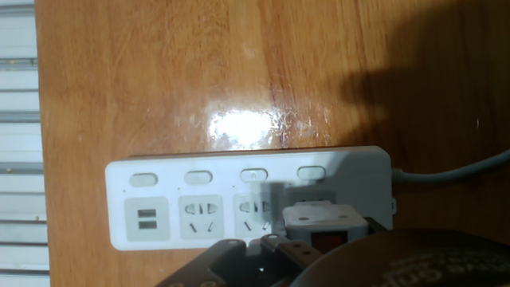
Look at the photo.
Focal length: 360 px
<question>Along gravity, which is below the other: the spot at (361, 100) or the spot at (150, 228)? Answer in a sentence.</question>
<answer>The one that's lower is the spot at (361, 100).</answer>
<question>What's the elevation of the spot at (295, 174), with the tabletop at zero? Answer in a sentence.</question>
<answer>Measured up from the tabletop, the spot at (295, 174) is at 3.3 cm.</answer>
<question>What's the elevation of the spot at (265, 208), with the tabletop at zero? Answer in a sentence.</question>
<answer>The spot at (265, 208) is 3.3 cm above the tabletop.</answer>
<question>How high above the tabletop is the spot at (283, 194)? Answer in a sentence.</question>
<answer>Relative to the tabletop, the height of the spot at (283, 194) is 3.3 cm.</answer>
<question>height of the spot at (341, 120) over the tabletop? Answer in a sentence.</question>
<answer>The spot at (341, 120) is 0.0 cm above the tabletop.</answer>
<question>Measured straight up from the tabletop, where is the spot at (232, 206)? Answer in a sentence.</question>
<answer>Relative to the tabletop, the height of the spot at (232, 206) is 3.3 cm.</answer>
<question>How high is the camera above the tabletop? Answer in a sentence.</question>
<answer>The camera is 29.5 cm above the tabletop.</answer>
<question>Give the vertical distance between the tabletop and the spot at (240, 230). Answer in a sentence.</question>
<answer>Measured up from the tabletop, the spot at (240, 230) is at 3.3 cm.</answer>
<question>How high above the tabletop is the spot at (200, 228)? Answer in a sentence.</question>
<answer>The spot at (200, 228) is 3.3 cm above the tabletop.</answer>
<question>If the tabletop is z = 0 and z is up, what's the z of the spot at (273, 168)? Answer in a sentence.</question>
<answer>Relative to the tabletop, the height of the spot at (273, 168) is 3.4 cm.</answer>
